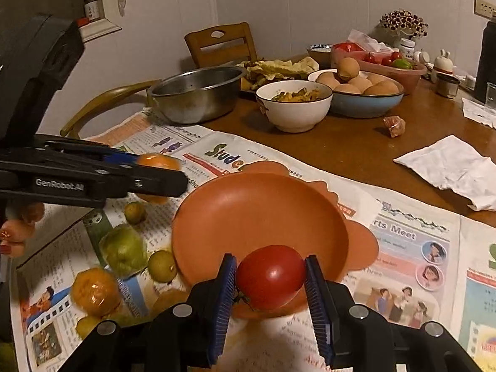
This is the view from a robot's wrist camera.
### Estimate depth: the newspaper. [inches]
8in

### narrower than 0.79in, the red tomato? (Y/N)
N

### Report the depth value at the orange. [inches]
7in

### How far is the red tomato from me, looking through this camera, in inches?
4in

